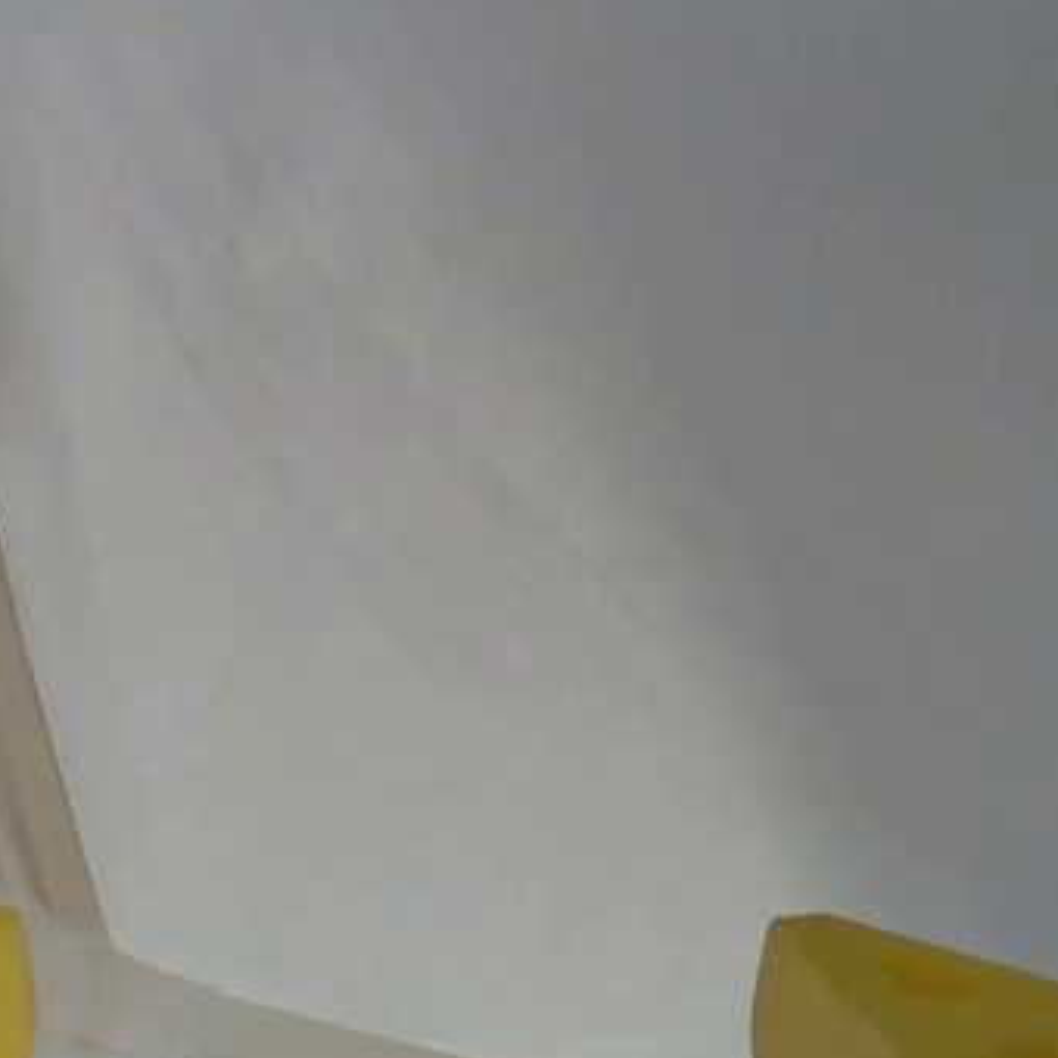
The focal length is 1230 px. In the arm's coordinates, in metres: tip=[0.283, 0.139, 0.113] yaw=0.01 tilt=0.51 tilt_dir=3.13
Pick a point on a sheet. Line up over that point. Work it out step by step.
Sheet: pixel (633, 406)
Going straight down, the gripper lands at: (734, 505)
Offset right in the picture: about -0.016 m
Offset up in the picture: about 0.011 m
Picture right, in the arm's axes = (cos(yaw), sin(yaw)) = (cos(0.01), sin(0.01)) = (1.000, 0.010)
Picture up, in the arm's axes = (-sin(yaw), cos(yaw)) = (-0.010, 1.000)
Move = offset right * picture right + offset up * picture up = -0.016 * (1.000, 0.010) + 0.011 * (-0.010, 1.000) = (-0.016, 0.011) m
New position = tip + move = (0.283, 0.139) + (-0.016, 0.011) = (0.267, 0.150) m
Distance to move = sqrt((-0.016)^2 + 0.011^2) = 0.019 m
Already lined up (within 0.02 m)? 0.019 < 0.02, so yes
